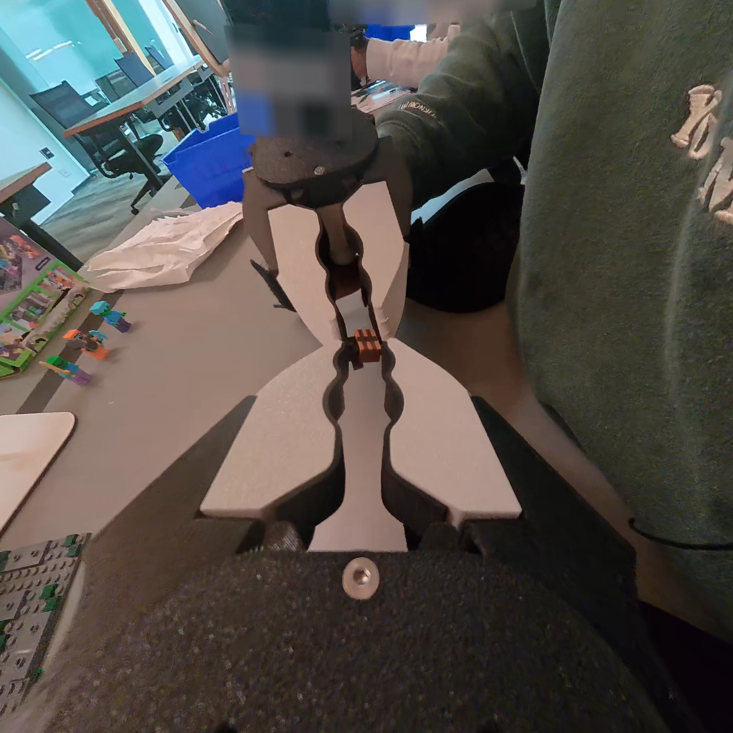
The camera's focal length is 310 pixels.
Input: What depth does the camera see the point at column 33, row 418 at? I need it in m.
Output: 0.347 m.
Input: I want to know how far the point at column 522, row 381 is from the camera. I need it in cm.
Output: 21.8 cm.
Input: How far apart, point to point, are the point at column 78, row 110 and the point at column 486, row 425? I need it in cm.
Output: 438.6 cm.
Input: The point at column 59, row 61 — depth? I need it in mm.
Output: 4109 mm.
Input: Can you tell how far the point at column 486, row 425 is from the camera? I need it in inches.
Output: 3.3 in.
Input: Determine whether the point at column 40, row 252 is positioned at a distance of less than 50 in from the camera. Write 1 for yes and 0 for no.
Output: 1
